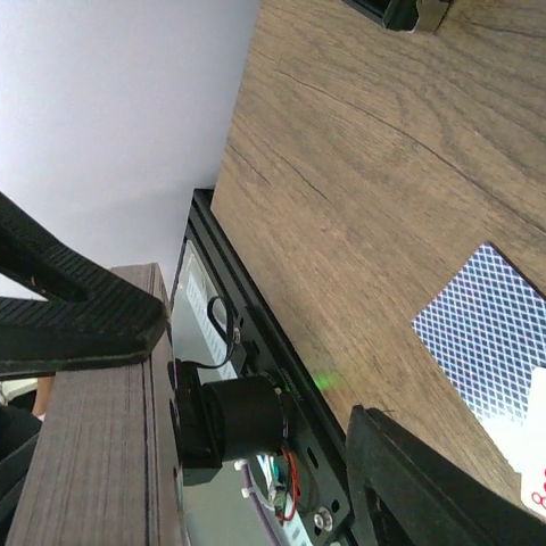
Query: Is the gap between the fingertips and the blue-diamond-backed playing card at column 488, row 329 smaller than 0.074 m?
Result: No
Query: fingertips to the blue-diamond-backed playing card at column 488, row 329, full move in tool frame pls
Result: Right: 0.123 m; down: 0.039 m; forward: 0.105 m
